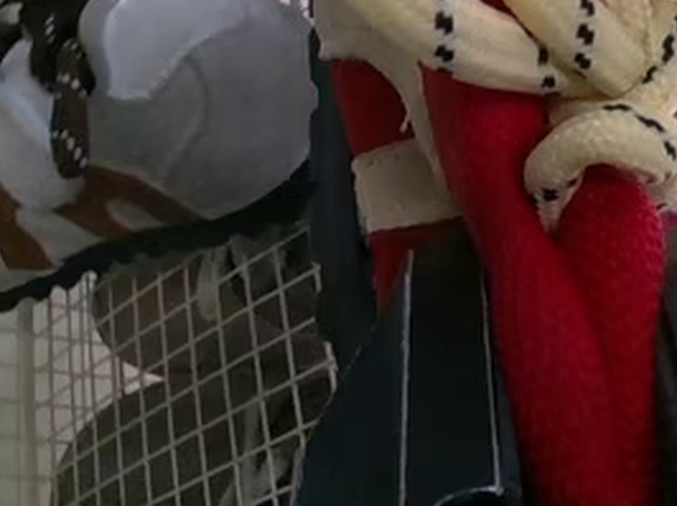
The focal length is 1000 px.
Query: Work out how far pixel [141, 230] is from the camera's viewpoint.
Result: ~24.4 cm
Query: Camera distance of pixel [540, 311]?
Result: ~6.6 cm
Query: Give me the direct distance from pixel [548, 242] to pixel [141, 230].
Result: ~18.4 cm
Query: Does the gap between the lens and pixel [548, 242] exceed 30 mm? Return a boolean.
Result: true
